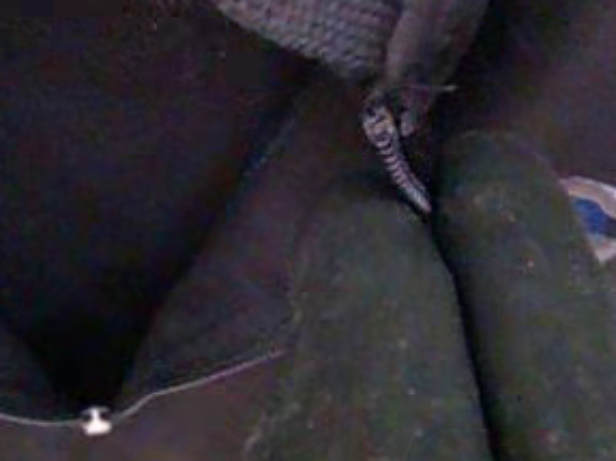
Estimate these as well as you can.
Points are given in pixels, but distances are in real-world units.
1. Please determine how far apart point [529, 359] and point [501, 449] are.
About 0.007 m.
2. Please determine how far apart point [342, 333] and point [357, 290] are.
About 0.005 m.
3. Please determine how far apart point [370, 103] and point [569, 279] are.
About 0.024 m.
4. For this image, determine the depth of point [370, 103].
About 0.077 m.
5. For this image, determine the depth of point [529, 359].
About 0.061 m.
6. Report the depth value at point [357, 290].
About 0.067 m.
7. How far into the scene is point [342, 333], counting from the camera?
About 0.063 m.
